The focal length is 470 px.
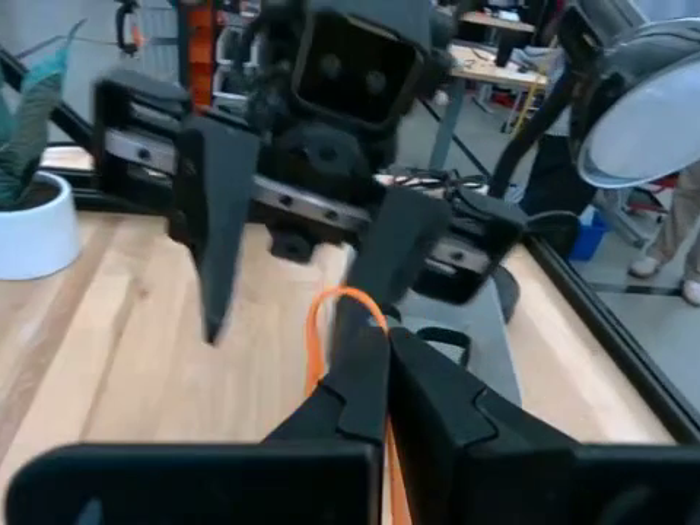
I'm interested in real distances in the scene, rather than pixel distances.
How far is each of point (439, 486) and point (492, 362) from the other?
338 mm

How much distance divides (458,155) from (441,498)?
336.7cm

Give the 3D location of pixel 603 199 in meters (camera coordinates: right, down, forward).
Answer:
(1.547, -0.388, 2.911)

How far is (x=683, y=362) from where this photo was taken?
6.245ft

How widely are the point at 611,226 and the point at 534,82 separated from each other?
3.642ft

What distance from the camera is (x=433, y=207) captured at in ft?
0.613

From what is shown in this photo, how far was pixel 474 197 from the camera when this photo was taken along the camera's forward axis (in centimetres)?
20.9

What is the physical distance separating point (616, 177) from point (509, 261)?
0.282 metres

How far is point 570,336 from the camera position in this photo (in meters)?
0.521

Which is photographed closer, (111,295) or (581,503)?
(581,503)

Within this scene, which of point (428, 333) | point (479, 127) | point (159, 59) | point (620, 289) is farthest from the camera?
point (479, 127)

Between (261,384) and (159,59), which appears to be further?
(159,59)

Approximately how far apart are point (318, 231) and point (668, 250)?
273.1 centimetres

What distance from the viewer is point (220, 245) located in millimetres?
153

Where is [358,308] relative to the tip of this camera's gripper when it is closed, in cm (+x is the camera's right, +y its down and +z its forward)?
(-0.5, -0.4, 4.5)

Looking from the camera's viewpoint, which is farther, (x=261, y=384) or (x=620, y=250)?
(x=620, y=250)

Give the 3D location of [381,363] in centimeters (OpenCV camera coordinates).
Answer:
(0.6, 1.8, 8.4)

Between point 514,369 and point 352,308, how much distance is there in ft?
0.761

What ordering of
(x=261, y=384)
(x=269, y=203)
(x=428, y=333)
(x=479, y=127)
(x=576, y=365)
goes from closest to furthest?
(x=269, y=203) → (x=261, y=384) → (x=428, y=333) → (x=576, y=365) → (x=479, y=127)

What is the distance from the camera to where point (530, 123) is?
0.453 metres

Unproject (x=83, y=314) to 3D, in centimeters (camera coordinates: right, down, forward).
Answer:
(-24.5, 4.8, 42.4)

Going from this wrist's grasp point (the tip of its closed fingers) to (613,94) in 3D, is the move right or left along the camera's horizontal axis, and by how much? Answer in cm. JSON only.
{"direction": "right", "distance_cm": 16.6}

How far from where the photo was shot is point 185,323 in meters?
0.437

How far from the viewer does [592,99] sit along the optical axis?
32.9 centimetres

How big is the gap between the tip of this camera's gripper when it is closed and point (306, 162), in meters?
0.108

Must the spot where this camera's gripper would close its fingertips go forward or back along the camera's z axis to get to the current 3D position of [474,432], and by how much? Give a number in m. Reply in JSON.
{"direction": "back", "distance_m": 0.048}

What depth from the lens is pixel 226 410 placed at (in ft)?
1.205
